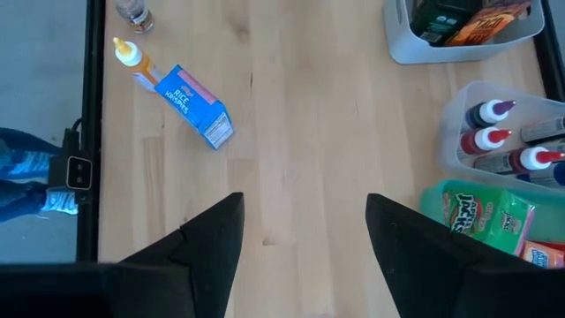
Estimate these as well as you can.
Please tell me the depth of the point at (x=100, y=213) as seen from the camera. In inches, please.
approx. 16.4 in

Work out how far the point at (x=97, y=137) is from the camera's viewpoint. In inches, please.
approx. 17.0 in

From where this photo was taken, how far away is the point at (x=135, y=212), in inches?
approx. 16.4 in

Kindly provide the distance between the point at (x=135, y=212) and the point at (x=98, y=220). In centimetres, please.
approx. 5.6 cm

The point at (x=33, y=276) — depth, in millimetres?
approx. 34 mm

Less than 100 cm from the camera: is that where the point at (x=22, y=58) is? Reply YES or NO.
NO

